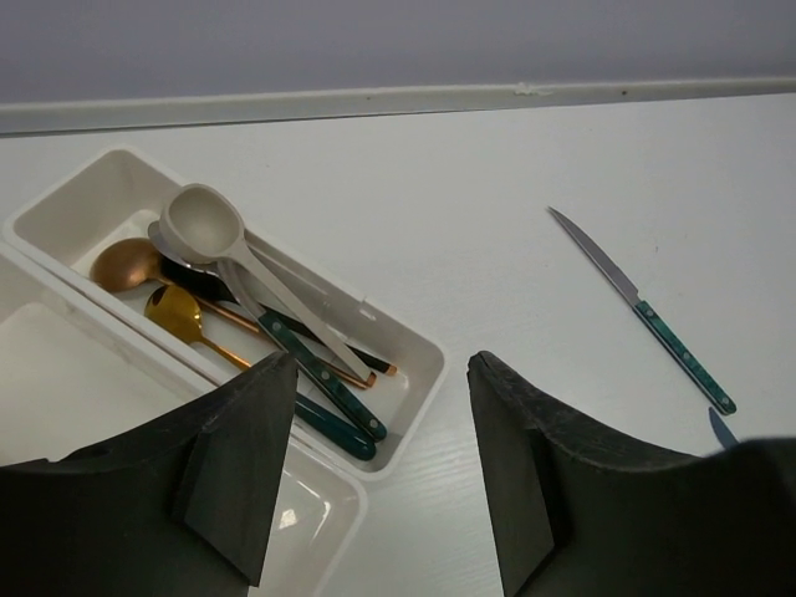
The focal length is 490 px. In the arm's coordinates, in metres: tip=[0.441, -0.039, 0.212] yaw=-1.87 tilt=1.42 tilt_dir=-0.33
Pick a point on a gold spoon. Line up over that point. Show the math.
Gold spoon: pixel (131, 261)
Going straight down, the gripper lands at: (344, 458)
Offset right in the picture ≈ -0.151 m
Offset up in the picture ≈ 0.130 m
Picture right, in the arm's axes = (cos(yaw), sin(yaw)) = (cos(-1.87), sin(-1.87)) = (-0.295, -0.956)
Picture up, in the arm's axes = (-sin(yaw), cos(yaw)) = (0.956, -0.295)
Move = offset right · picture right + offset up · picture up = -0.151 · (-0.295, -0.956) + 0.130 · (0.956, -0.295) = (0.169, 0.106) m
New position = tip + move = (0.441, -0.039) + (0.169, 0.106) = (0.610, 0.067) m
Distance to move = √(0.169² + 0.106²) = 0.199 m
Lined up already (within 0.02 m)? 0.199 ≥ 0.02, so no
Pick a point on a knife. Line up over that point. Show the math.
Knife: pixel (717, 397)
Going straight down, the gripper lands at: (344, 458)
Offset right in the picture ≈ 0.307 m
Offset up in the picture ≈ 0.072 m
Picture right, in the arm's axes = (cos(yaw), sin(yaw)) = (cos(-1.87), sin(-1.87)) = (-0.295, -0.956)
Picture up, in the arm's axes = (-sin(yaw), cos(yaw)) = (0.956, -0.295)
Move = offset right · picture right + offset up · picture up = 0.307 · (-0.295, -0.956) + 0.072 · (0.956, -0.295) = (-0.022, -0.315) m
New position = tip + move = (0.441, -0.039) + (-0.022, -0.315) = (0.419, -0.354) m
Distance to move = √((-0.022)² + (-0.315)²) = 0.316 m
Lined up already (within 0.02 m)? 0.316 ≥ 0.02, so no
